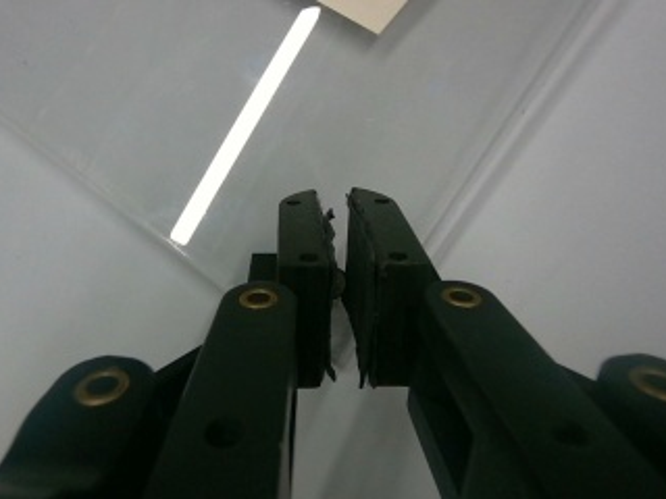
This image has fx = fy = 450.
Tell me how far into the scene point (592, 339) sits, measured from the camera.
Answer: 5.6 inches
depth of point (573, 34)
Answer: 6.0 inches
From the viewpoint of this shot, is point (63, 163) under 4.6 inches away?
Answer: No
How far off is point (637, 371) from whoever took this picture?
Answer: 2.7 inches
